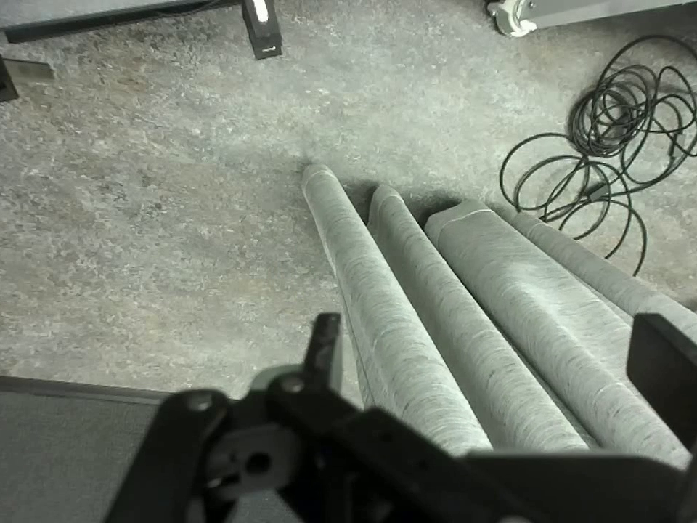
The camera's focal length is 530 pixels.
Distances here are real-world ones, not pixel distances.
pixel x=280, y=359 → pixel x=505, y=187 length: 0.72 meters.
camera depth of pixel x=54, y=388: 1.32 meters.
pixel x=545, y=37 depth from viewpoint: 1.21 meters.
